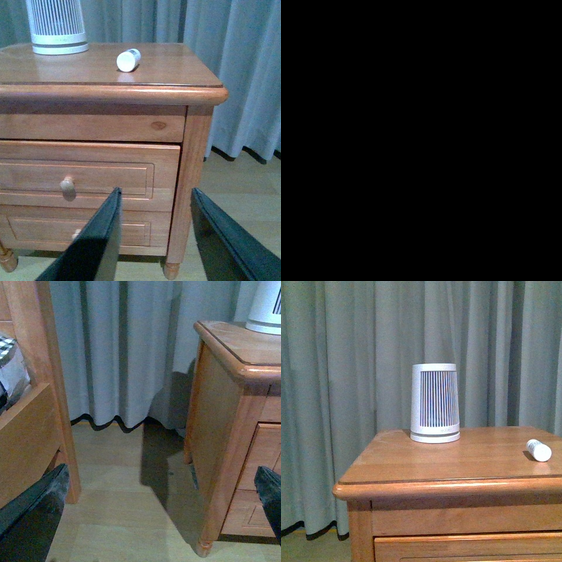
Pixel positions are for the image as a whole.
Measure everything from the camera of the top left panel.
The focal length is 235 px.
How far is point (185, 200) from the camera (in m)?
0.427
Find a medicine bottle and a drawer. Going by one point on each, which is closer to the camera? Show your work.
Medicine bottle: at (129, 58), depth ≈ 35.8 cm
Drawer: at (18, 176), depth ≈ 41.3 cm
Depths: 35.8 < 41.3
Closer: medicine bottle
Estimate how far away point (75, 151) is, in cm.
37.6
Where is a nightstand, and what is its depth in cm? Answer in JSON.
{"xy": [200, 153], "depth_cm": 37.1}
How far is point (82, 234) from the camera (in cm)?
7.1
